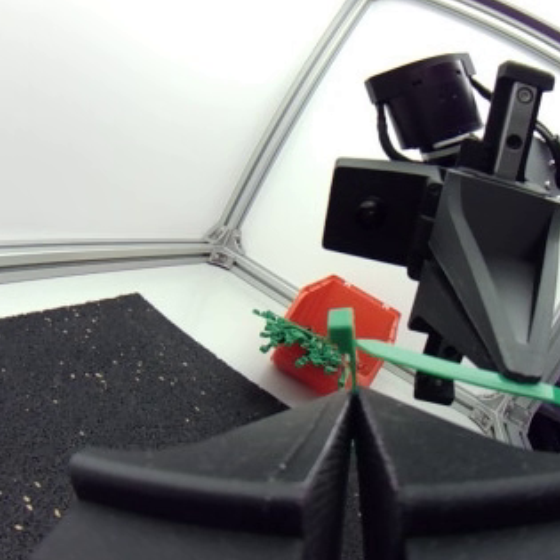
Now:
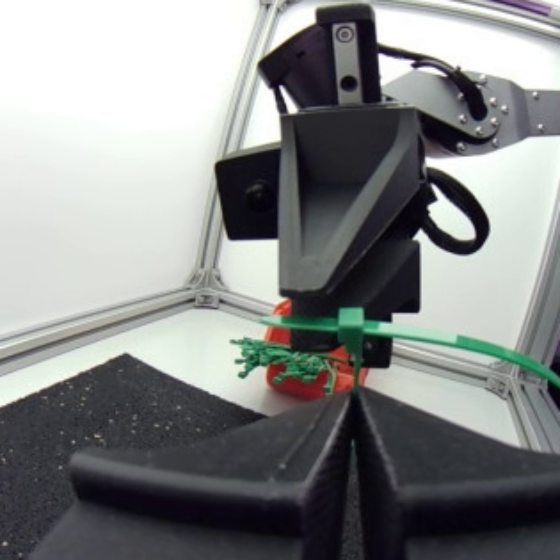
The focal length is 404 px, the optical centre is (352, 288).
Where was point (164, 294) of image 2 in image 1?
[180, 242]
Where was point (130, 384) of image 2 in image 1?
[138, 327]
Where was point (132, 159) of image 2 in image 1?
[193, 99]
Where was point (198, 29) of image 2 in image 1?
out of view
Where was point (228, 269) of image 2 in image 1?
[250, 235]
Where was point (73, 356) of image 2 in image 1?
[79, 282]
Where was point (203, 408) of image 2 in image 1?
[209, 370]
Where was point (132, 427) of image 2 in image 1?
[136, 374]
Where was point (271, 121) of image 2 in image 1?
[333, 103]
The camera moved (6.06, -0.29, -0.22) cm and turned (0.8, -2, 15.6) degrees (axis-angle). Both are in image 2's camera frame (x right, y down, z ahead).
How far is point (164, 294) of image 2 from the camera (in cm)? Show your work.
Match in image 1: (180, 242)
Lens distortion: too large to triangulate
Estimated depth ≈ 75.3 cm
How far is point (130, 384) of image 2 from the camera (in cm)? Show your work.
Match in image 1: (138, 327)
Lens distortion: too large to triangulate
Estimated depth ≈ 44.3 cm
